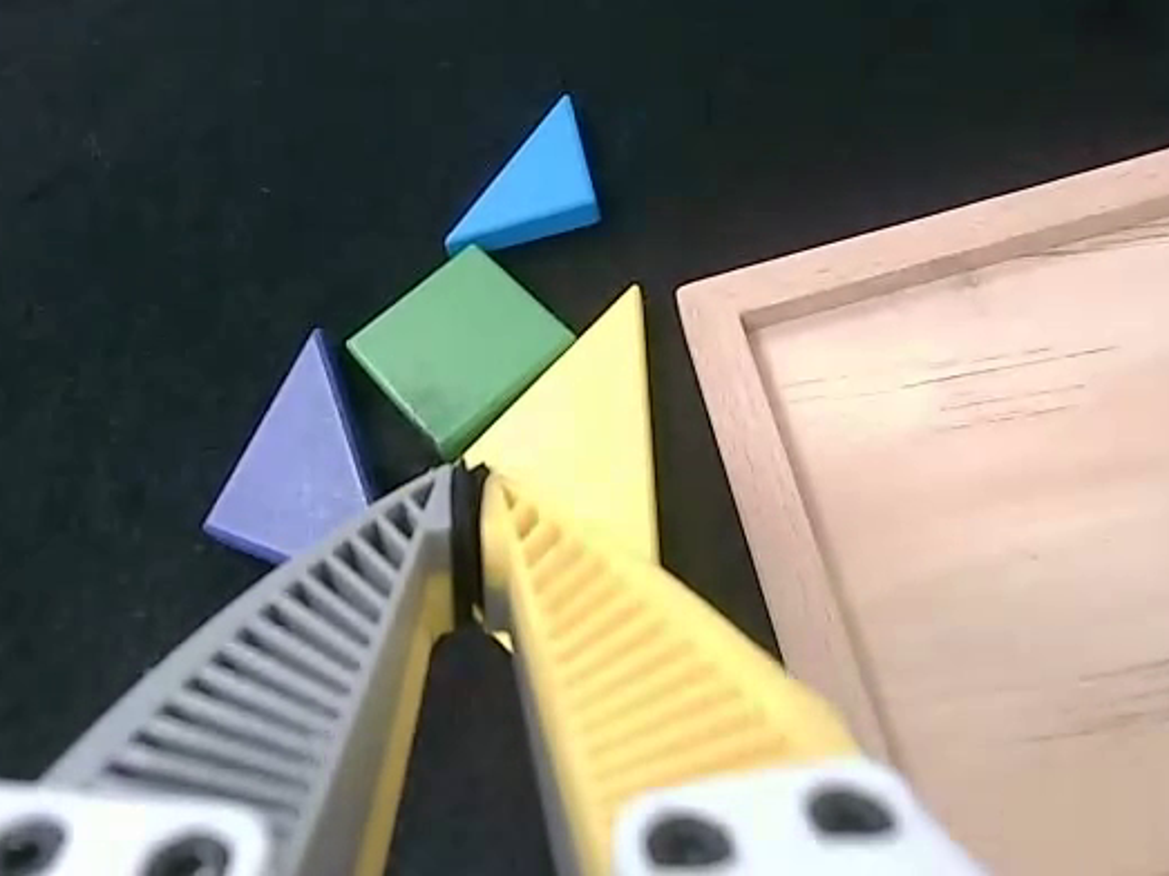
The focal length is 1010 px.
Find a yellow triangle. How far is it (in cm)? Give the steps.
Position in the image: (584, 432)
Edge pixels: (484, 433), (649, 423)
Apparent span = √((649 − 484)² + (433 − 423)²) = 165 px
Physical span ≈ 3.1 cm
Depth = focal length × physical span / apparent span = 1010 × 3.1 / 165 = 19.0 cm
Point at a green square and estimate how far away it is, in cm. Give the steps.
Position in the image: (461, 349)
Edge pixels: (396, 404), (520, 284)
Apparent span = √((520 − 396)² + (404 − 284)²) = 173 px
Physical span ≈ 3.5 cm
Depth = focal length × physical span / apparent span = 1010 × 3.5 / 173 = 20.4 cm
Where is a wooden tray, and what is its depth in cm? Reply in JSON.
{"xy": [718, 407], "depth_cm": 18.7}
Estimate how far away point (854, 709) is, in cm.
15.7
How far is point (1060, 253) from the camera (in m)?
0.191
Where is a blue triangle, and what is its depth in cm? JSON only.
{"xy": [533, 188], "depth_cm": 22.0}
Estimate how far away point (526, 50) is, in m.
0.250
